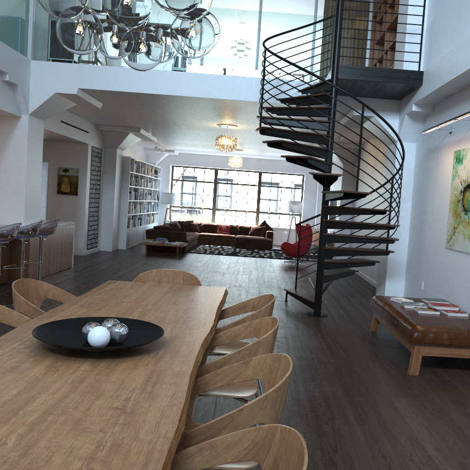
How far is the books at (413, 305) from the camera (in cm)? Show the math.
Endpoints: (400, 304), (426, 304)
True size ≈ 27.8 cm
Size in the image = 426 - 400 = 26 px
Focal length ≈ 540 px
Distance from the camera = focal length × true size / size in the image = 540 × 27.8 / 26 = 577.4 cm
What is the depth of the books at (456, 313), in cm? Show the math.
Endpoints: (440, 312), (468, 314)
True size ≈ 28.5 cm
Size in the image = √((468 - 440)² + (314 - 312)²) = 28 px
Distance from the camera = focal length × true size / size in the image = 540 × 28.5 / 28 = 549.6 cm
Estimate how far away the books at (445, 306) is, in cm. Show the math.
Endpoints: (427, 305), (458, 306)
True size ≈ 34.0 cm
Size in the image = √((458 - 427)² + (306 - 305)²) = 31 px
Distance from the camera = focal length × true size / size in the image = 540 × 34.0 / 31 = 592.3 cm
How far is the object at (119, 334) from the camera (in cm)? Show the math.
Endpoints: (119, 323), (118, 344)
True size ≈ 9.7 cm
Size in the image = √((119 - 118)² + (344 - 323)²) = 21 px
Distance from the camera = focal length × true size / size in the image = 540 × 9.7 / 21 = 249.4 cm
